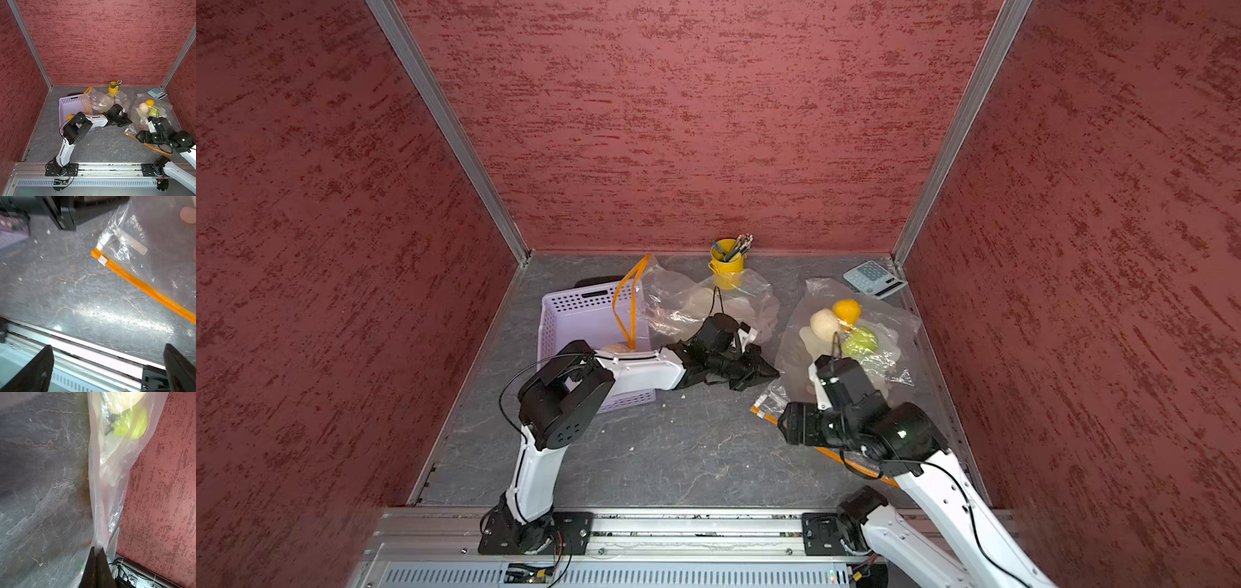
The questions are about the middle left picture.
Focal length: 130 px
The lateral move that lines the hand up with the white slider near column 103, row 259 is 1.1 centimeters to the left.
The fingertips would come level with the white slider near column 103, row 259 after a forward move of 19.4 centimeters.
